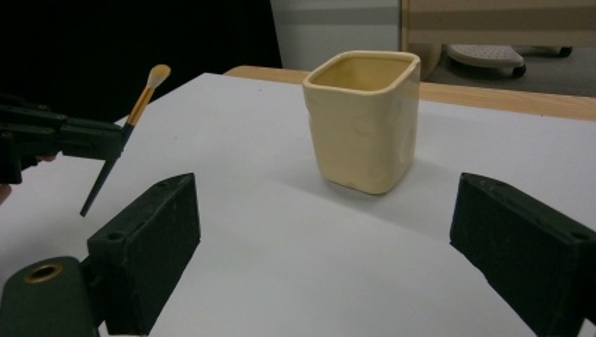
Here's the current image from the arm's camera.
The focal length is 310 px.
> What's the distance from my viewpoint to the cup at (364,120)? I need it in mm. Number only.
232
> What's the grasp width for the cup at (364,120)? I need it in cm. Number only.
9.5
